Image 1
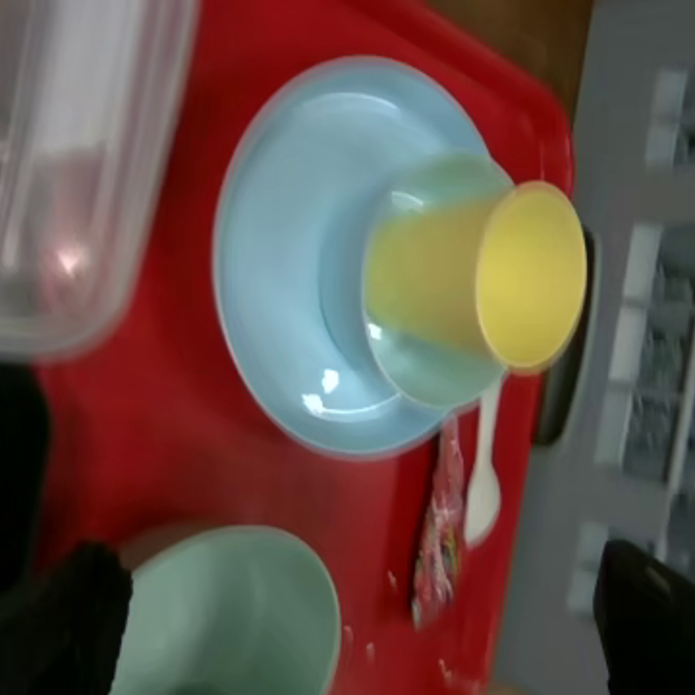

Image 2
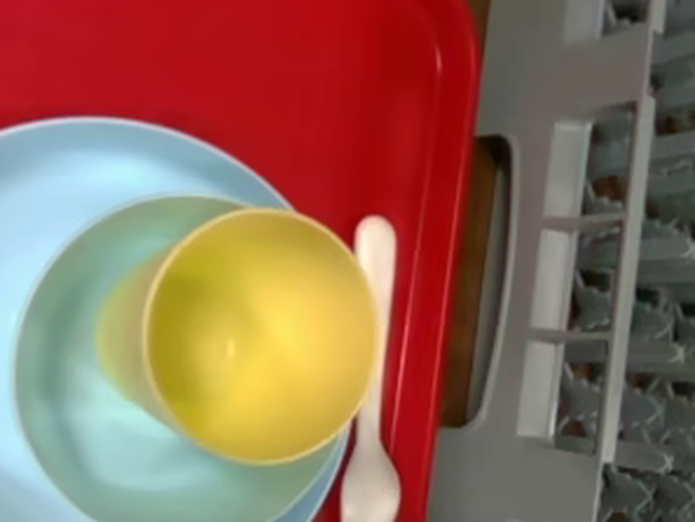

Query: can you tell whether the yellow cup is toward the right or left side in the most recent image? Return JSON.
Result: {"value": "left"}
